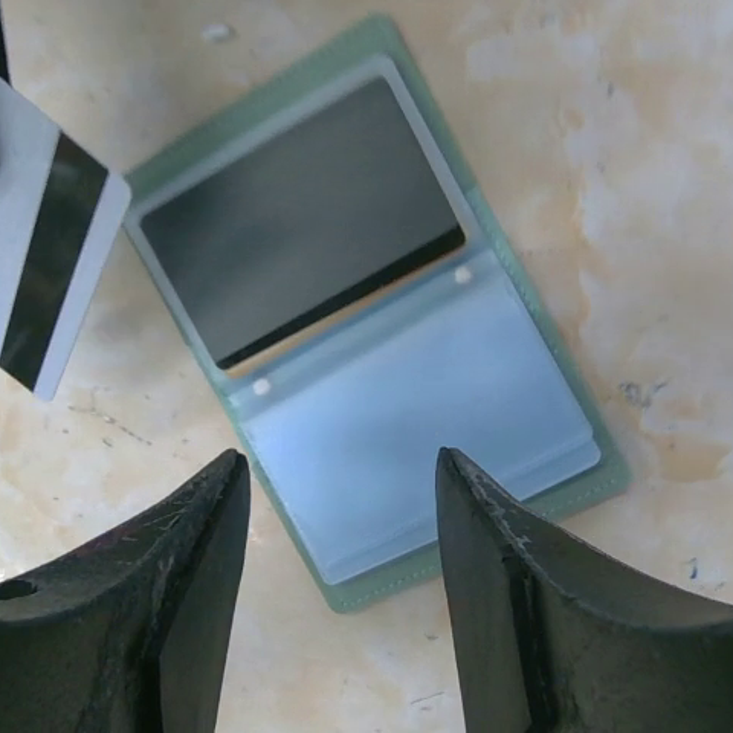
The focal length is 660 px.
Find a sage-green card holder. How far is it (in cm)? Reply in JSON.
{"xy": [374, 336], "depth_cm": 19.9}
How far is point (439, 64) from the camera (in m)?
0.198
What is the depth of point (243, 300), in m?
0.201
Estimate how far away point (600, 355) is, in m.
0.199
